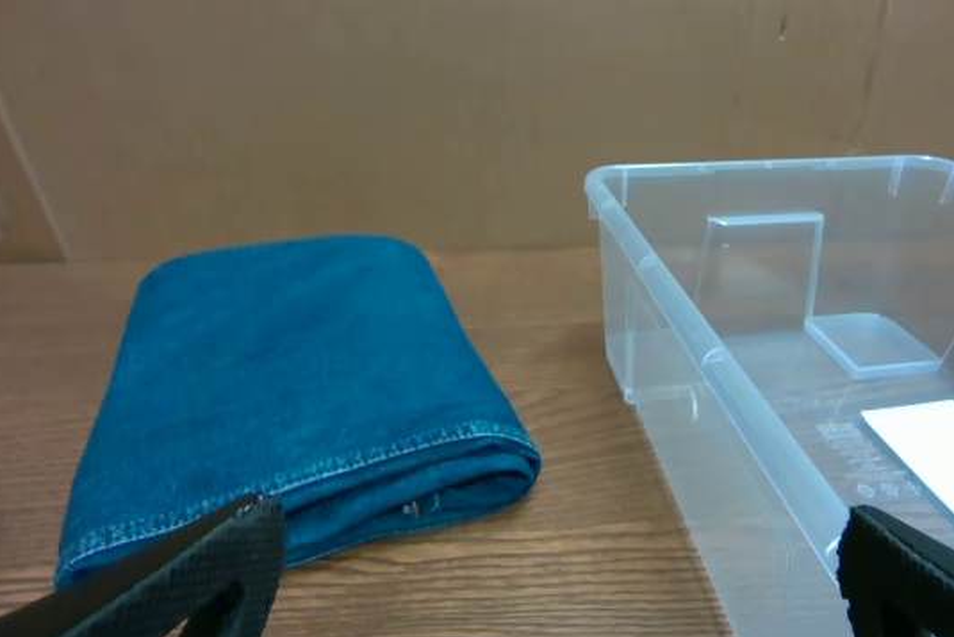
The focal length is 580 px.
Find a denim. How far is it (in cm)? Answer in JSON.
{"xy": [305, 391], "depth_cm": 30.8}
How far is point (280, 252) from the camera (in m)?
0.45
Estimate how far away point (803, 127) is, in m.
0.59
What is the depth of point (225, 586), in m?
0.08
